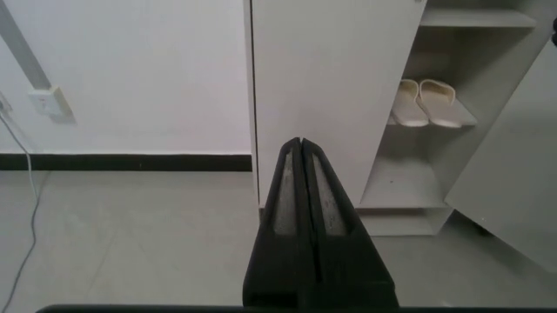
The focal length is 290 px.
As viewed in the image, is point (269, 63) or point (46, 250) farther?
point (46, 250)

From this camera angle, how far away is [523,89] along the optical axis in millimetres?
468

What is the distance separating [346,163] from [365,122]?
0.322 feet

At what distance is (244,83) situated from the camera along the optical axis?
2.368 ft

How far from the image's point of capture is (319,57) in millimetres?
414

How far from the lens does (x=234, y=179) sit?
89.5 centimetres

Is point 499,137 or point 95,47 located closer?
point 499,137

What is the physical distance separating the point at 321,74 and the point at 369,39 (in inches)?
3.15

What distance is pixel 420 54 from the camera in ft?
2.261

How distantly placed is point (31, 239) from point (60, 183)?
18.9 cm

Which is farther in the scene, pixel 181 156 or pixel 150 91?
pixel 181 156

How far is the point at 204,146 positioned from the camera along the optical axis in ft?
2.838

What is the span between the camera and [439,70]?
0.709 m

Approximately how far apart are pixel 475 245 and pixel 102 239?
98.6 cm

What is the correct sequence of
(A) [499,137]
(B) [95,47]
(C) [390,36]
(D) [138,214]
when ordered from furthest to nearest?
(D) [138,214] > (B) [95,47] > (A) [499,137] > (C) [390,36]

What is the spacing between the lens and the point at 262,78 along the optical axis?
16.91 inches

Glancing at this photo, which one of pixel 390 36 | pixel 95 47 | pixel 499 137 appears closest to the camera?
pixel 390 36

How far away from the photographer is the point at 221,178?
89.6 centimetres

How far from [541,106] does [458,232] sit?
0.441m

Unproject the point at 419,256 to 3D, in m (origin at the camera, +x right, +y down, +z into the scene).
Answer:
(0.368, 0.248, 0.735)

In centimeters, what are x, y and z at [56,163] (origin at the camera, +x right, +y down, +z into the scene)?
(-68.5, 1.2, 88.8)

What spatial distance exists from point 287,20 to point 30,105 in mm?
776

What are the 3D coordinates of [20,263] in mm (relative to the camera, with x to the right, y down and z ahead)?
(-621, 252, 694)
